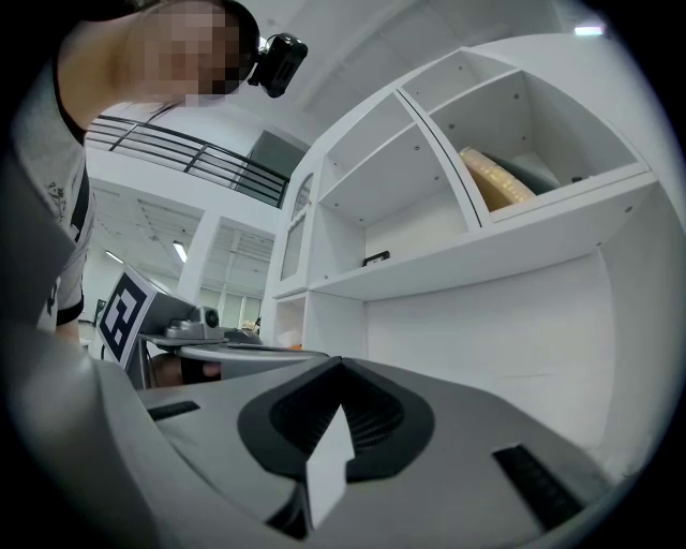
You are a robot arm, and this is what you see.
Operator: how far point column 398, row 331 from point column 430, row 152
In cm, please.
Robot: Estimated: 51.4cm.
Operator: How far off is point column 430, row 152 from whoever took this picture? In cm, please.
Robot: Roughly 33.5cm.
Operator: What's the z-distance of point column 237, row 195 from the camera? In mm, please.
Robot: Point column 237, row 195 sits about 1777mm away.
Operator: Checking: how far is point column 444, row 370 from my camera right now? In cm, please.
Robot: 32.9cm.
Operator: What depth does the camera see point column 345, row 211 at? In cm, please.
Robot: Roughly 58.7cm from the viewpoint.
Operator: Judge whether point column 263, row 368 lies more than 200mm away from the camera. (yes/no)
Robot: No
